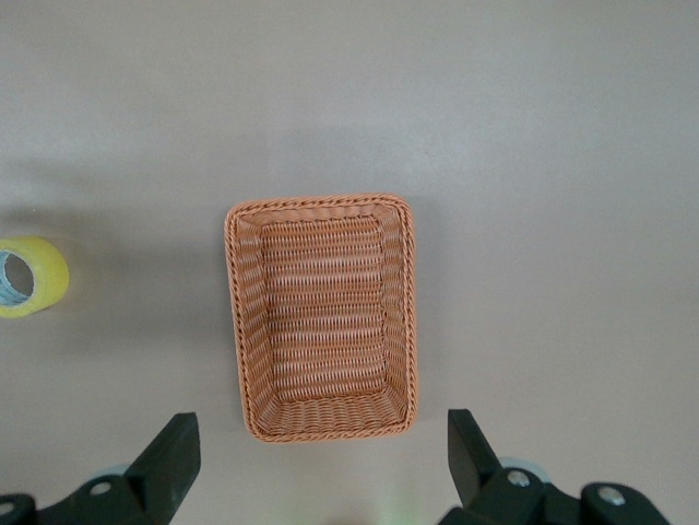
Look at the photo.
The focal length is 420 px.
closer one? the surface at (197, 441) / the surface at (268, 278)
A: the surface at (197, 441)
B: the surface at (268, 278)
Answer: A
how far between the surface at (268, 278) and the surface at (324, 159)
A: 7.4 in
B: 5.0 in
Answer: A
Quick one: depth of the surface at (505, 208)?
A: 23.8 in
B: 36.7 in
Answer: A
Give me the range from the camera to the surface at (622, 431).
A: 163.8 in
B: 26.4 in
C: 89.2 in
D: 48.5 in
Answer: B
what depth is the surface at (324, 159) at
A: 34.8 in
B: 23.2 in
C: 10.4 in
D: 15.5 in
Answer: B
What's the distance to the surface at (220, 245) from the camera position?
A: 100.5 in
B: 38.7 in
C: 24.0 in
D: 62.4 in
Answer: C
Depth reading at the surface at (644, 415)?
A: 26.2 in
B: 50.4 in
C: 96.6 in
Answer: A
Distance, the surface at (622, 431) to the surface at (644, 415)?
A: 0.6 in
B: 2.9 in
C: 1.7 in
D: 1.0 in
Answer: C
